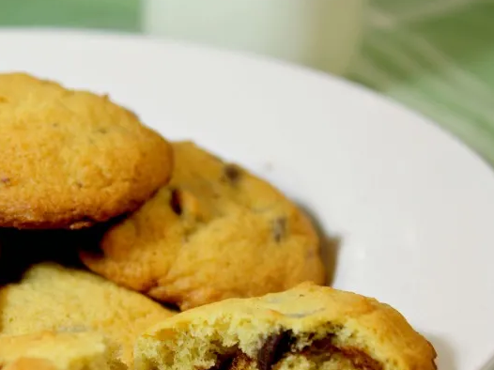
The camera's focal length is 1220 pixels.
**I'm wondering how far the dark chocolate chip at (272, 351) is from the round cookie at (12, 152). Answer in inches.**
About 2.9 inches.

